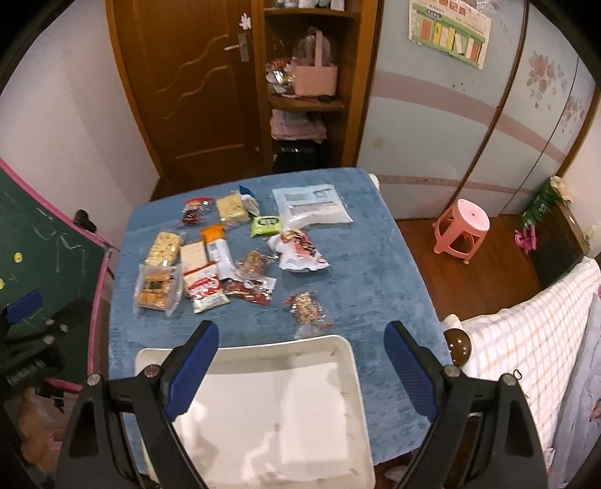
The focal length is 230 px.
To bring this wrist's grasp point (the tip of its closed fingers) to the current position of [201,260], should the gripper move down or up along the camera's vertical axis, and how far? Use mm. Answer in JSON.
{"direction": "up", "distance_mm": 34}

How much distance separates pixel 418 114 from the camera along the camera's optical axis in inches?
28.95

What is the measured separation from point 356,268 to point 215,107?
138.8cm

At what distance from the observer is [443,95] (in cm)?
63.4

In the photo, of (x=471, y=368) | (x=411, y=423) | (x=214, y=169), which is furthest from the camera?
(x=214, y=169)

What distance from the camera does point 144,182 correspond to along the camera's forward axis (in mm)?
1284

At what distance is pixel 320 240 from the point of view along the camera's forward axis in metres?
0.467

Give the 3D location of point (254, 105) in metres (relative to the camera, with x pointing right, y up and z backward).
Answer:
(-0.298, 0.980, -1.208)

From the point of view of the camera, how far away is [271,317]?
38.4cm

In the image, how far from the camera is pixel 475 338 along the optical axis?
49.5 centimetres

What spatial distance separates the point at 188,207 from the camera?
50.4cm

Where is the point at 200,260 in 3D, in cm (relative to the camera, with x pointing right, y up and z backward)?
(-19.9, -0.1, -42.7)

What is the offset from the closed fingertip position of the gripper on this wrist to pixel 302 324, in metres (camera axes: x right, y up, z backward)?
(0.003, -0.073, -0.246)

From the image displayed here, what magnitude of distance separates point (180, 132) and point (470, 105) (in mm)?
1716

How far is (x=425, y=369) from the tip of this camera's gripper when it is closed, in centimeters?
7.4

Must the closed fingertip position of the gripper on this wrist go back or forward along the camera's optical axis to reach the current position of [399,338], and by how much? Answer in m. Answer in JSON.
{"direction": "back", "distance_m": 0.033}

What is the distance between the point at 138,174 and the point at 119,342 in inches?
52.93

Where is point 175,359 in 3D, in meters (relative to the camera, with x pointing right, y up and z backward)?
(-0.052, -0.041, -0.078)

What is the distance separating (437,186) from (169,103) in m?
1.737

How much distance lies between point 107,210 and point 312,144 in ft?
3.914

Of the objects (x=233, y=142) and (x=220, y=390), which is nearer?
(x=220, y=390)

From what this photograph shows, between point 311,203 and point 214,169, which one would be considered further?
point 214,169

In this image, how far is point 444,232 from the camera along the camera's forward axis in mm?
1173

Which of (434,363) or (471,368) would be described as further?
(471,368)

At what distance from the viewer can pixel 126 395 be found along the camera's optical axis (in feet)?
0.177

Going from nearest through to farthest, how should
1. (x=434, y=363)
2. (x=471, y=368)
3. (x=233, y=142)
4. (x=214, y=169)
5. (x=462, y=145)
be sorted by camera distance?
(x=434, y=363)
(x=471, y=368)
(x=462, y=145)
(x=233, y=142)
(x=214, y=169)

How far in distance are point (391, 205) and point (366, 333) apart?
1.086 meters
